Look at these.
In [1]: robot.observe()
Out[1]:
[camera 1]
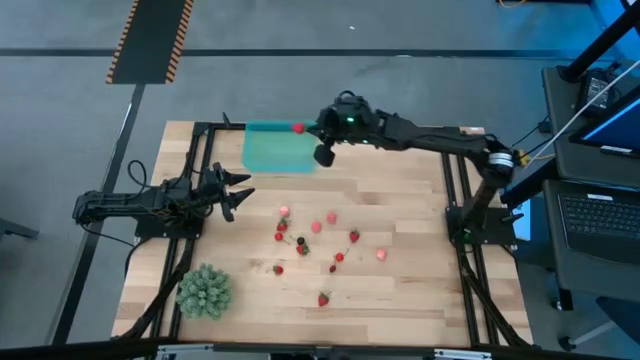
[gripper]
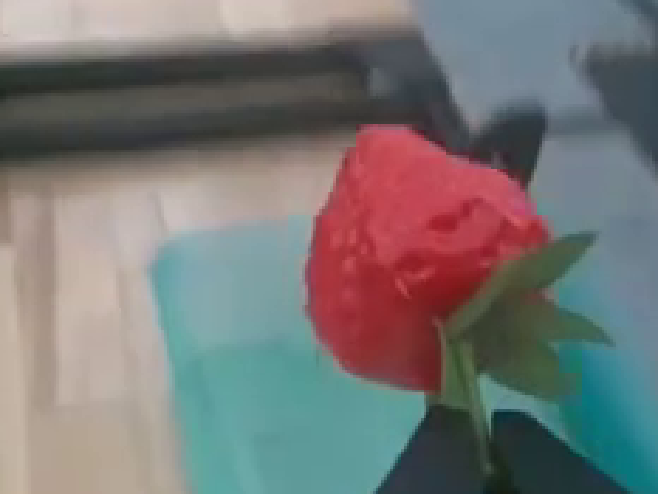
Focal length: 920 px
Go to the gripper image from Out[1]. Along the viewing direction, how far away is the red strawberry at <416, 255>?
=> 106 mm
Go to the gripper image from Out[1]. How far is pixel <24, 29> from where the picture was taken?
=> 604 mm
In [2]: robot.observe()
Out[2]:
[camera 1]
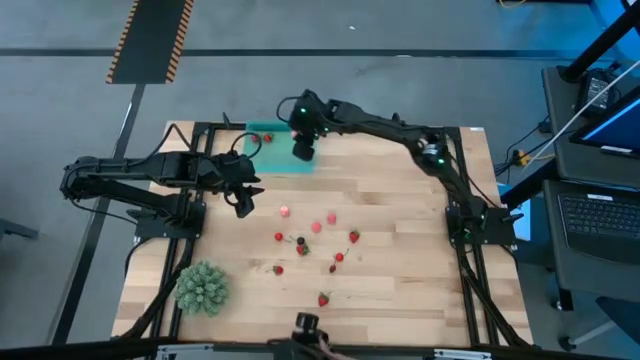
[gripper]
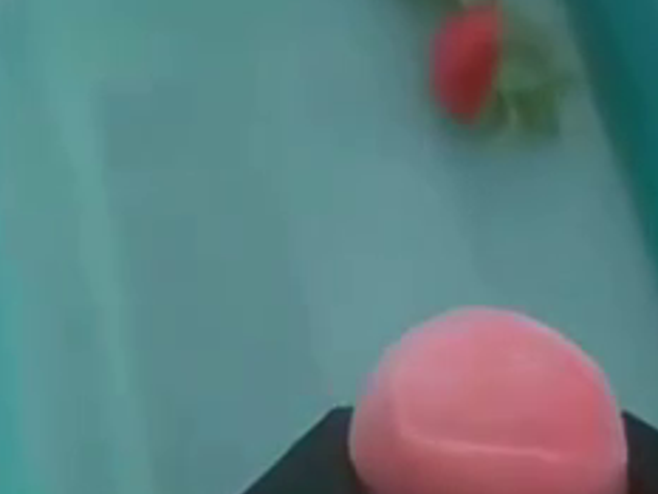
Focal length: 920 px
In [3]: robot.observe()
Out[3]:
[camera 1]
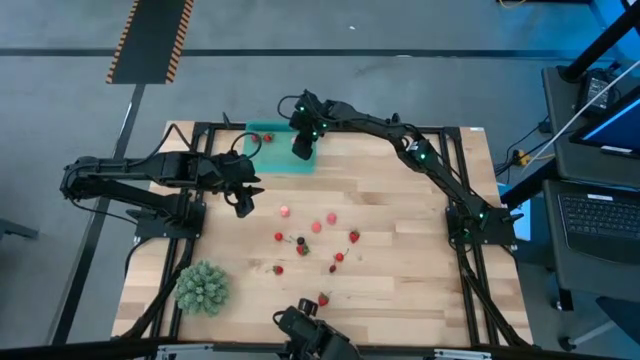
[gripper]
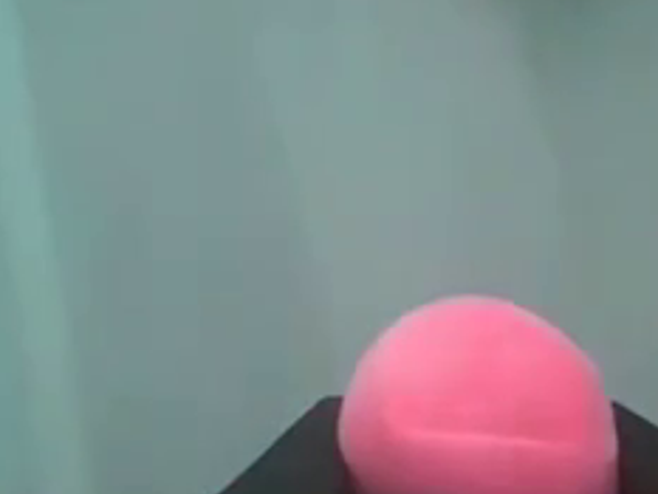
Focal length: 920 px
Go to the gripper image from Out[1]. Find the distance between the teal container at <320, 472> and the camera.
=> 401 mm
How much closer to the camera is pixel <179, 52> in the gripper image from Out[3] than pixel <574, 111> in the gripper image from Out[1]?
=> 1867 mm
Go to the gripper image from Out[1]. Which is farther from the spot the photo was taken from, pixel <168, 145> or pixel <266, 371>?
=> Pixel <168, 145>
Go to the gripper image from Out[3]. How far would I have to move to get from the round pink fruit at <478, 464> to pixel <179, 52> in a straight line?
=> 125 mm
